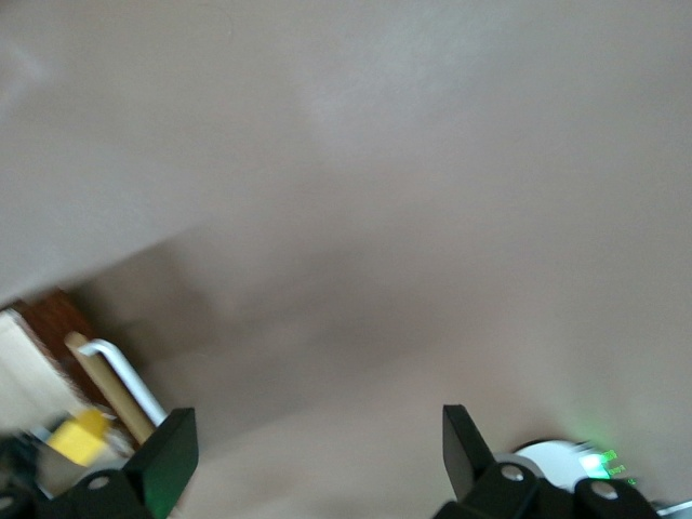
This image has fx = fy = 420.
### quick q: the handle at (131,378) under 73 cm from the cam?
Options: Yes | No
Yes

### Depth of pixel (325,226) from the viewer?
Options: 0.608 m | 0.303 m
0.608 m

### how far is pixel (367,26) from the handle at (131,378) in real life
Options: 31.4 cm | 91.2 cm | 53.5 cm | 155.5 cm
53.5 cm

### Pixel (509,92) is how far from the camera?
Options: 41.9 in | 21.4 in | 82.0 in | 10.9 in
21.4 in

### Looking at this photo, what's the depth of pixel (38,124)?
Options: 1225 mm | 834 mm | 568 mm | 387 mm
568 mm

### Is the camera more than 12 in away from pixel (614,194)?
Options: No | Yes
Yes

